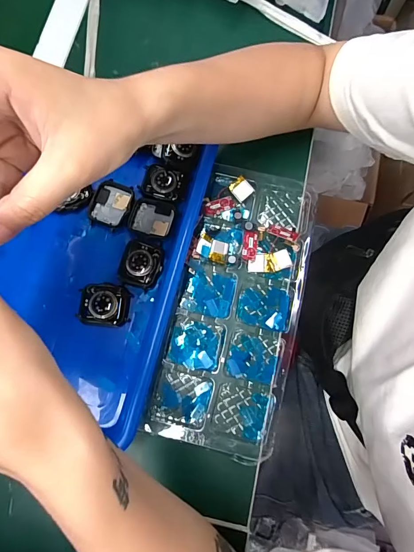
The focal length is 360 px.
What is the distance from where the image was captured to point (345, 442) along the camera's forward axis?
0.439 m

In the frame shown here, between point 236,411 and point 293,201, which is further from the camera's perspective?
point 293,201

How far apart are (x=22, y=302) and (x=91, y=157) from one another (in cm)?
20.6

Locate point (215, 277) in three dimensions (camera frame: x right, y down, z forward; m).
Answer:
(0.008, 0.002, 0.349)

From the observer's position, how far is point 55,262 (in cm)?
35.1

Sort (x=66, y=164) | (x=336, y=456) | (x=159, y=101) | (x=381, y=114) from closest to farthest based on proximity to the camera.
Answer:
(x=66, y=164) → (x=159, y=101) → (x=381, y=114) → (x=336, y=456)

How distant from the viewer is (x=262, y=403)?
12.69 inches

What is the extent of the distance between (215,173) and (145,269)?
0.127 m

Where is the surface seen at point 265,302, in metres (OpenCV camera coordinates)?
(0.057, 0.025, 0.343)

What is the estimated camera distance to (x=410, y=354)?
276mm

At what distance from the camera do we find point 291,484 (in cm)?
48.6

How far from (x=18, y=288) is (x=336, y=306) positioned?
34.2cm

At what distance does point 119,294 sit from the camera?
1.061 ft

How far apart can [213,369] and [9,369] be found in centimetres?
21.1

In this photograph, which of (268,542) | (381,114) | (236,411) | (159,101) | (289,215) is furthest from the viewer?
(268,542)

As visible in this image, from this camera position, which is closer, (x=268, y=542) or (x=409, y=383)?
(x=409, y=383)

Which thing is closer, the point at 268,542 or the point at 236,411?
the point at 236,411

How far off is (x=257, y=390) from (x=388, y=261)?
0.163 meters

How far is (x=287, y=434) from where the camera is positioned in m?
0.506

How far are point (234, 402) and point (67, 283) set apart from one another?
0.647 feet

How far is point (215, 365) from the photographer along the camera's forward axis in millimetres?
323

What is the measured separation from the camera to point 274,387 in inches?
12.42

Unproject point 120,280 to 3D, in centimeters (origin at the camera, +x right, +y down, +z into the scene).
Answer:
(-8.0, 0.4, 33.0)
